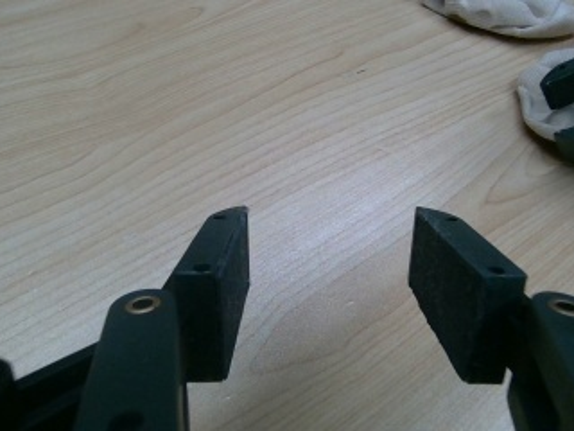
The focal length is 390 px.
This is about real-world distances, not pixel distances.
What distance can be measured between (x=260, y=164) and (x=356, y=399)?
0.367ft

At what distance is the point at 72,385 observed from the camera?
65 millimetres

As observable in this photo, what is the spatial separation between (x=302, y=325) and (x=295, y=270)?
23mm

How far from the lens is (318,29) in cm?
25.9

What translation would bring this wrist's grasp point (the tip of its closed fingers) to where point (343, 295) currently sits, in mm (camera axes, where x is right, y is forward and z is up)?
(11, 41, -24)

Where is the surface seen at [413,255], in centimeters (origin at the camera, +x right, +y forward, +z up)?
(3.4, 10.4, -1.1)

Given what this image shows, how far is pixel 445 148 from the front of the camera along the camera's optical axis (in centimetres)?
20.0

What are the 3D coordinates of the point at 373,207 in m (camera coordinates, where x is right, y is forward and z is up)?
(0.040, 0.178, 0.004)

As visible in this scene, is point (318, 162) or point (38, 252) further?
point (318, 162)

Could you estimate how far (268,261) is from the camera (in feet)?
0.530

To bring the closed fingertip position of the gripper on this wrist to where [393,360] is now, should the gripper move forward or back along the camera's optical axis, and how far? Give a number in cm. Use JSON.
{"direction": "forward", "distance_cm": 2.7}

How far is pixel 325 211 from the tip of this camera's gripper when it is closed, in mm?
64

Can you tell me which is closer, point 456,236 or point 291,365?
point 456,236

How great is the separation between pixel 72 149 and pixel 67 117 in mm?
25

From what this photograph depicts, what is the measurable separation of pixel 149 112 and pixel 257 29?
0.098 m

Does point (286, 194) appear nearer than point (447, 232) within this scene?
No

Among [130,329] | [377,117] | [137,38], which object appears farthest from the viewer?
[137,38]

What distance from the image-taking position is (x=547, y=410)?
61mm

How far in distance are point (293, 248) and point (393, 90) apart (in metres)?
0.121

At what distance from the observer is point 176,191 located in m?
0.181

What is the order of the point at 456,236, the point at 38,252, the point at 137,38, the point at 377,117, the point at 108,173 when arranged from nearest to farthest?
the point at 456,236, the point at 38,252, the point at 108,173, the point at 377,117, the point at 137,38

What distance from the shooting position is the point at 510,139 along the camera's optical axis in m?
0.205

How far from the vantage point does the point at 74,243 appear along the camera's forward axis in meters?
0.164

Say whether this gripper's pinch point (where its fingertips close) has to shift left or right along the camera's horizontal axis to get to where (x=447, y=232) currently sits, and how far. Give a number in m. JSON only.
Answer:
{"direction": "right", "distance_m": 0.025}

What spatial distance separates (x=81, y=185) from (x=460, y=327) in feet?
0.559

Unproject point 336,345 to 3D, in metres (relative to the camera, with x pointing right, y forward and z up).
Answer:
(0.018, 0.143, -0.048)

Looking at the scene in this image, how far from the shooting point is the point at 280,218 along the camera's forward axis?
0.571ft
